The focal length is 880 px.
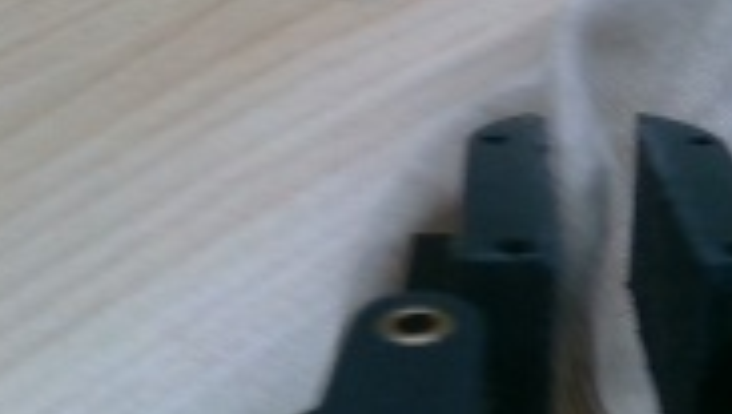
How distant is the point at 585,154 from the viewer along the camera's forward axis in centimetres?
11.2

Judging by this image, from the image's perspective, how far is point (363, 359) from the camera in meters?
0.069

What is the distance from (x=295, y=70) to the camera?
0.615 feet

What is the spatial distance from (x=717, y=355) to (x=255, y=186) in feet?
0.370

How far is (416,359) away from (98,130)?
12.8 centimetres

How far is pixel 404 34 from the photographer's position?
0.192 metres

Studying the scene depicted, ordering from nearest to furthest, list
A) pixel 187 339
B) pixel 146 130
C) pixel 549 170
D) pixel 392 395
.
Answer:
pixel 392 395 < pixel 549 170 < pixel 187 339 < pixel 146 130

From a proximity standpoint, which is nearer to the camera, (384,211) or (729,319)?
(729,319)

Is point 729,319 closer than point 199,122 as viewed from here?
Yes

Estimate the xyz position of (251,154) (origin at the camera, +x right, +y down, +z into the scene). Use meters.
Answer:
(-0.022, -0.011, 0.176)

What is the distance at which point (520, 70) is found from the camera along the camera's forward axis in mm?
186

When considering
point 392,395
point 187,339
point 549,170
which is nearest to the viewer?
point 392,395

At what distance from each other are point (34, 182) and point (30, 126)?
0.044 feet

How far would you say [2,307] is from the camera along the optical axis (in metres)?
0.162

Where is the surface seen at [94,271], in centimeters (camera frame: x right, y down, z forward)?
(-4.7, 1.1, 16.4)

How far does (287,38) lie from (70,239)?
60mm

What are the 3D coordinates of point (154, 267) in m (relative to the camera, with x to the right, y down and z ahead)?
(-0.037, 0.010, 0.164)

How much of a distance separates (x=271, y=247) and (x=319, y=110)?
0.032m

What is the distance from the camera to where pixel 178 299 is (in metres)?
0.161

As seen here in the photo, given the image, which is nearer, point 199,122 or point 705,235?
point 705,235

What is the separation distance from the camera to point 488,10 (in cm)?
19.5

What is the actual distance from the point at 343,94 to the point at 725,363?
122 mm

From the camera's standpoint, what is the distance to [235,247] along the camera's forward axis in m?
0.166
